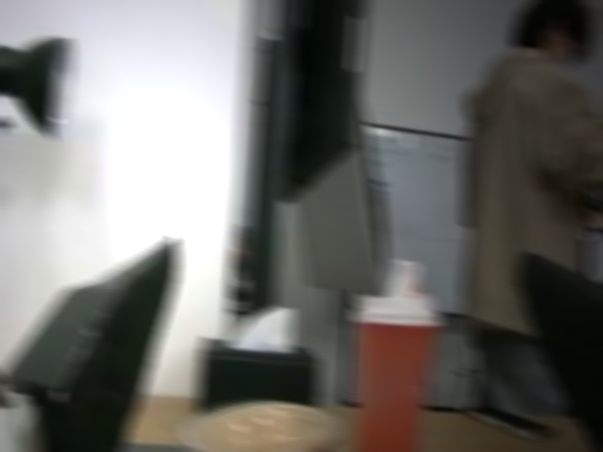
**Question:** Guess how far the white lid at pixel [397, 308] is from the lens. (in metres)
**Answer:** I'd say 0.417 metres.

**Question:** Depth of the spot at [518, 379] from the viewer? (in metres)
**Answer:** Roughly 1.369 metres from the viewpoint.

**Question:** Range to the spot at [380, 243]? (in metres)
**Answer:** Maybe 1.999 metres.

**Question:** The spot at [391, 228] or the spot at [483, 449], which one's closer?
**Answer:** The spot at [483, 449] is the nearer one.

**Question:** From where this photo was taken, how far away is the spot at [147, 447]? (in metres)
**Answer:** Close to 0.605 metres.

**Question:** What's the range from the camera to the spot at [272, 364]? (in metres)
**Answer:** I'd say 0.726 metres.

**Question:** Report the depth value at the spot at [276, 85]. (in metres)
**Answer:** 1.039 metres or so.

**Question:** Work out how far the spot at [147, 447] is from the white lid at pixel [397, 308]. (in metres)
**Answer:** roughly 0.396 metres

